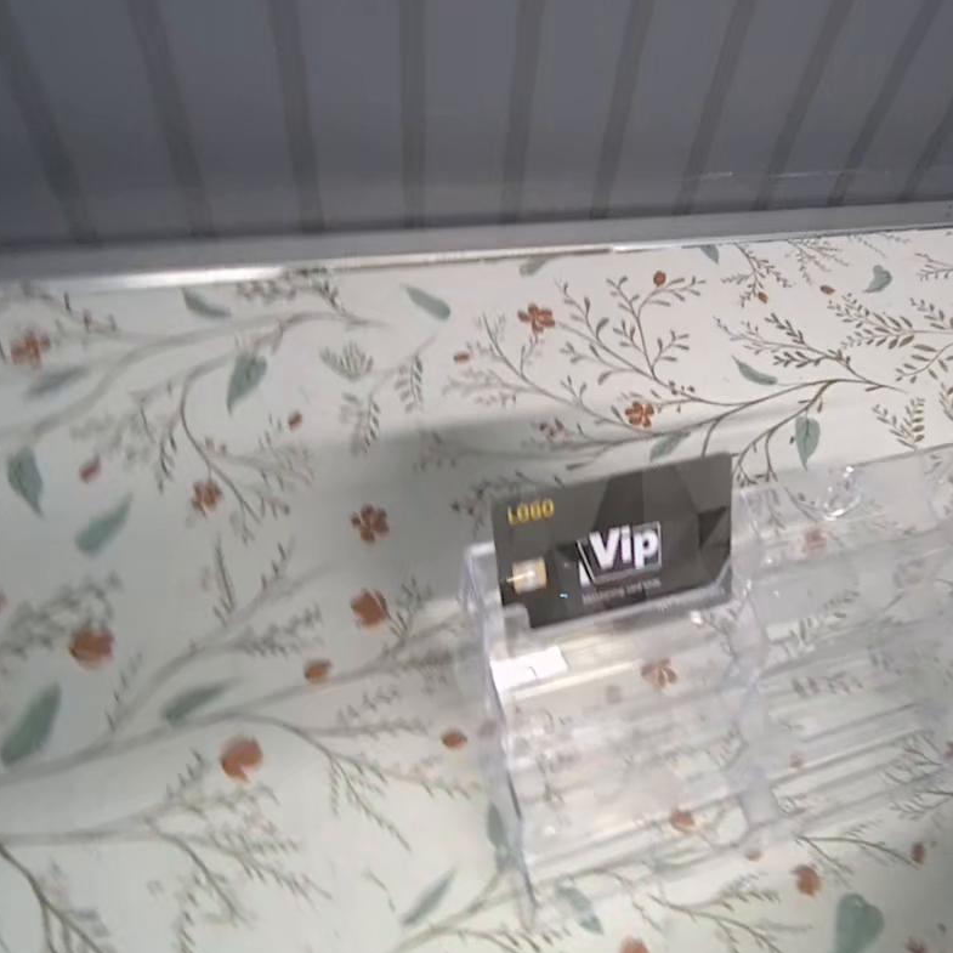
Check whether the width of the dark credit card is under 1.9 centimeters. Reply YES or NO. NO
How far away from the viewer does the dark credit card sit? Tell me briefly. Roughly 27.5 centimeters.
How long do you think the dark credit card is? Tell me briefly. Looks like 8.3 centimeters.
